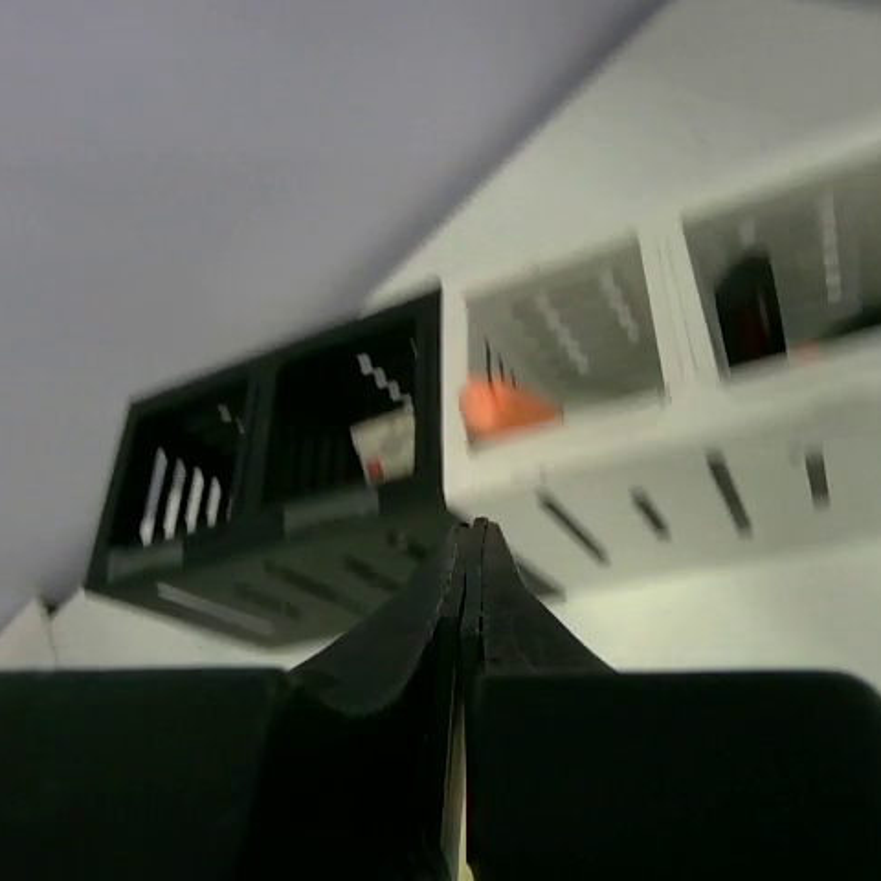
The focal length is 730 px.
1. Tell me the sideways distance I'd have to cover to line up with the white scrap at pixel 382,441.
A: right by 5.1 centimeters
B: left by 5.1 centimeters
B: left by 5.1 centimeters
2. Suppose you drive the end effector forward by 8 centimeters. Would you still come up short of the white scrap at pixel 382,441?
A: Yes
B: No
A: Yes
3. Which way is the white container at pixel 790,423 from the fingertips, left or right, and how far?
A: left by 9.6 centimeters
B: right by 9.6 centimeters
B: right by 9.6 centimeters
4. Please estimate how far the white container at pixel 790,423 lies ahead of the gripper tips along its pointing axis.
A: 6.8 centimeters
B: 3.2 centimeters
C: 4.6 centimeters
D: 9.9 centimeters
A: 6.8 centimeters
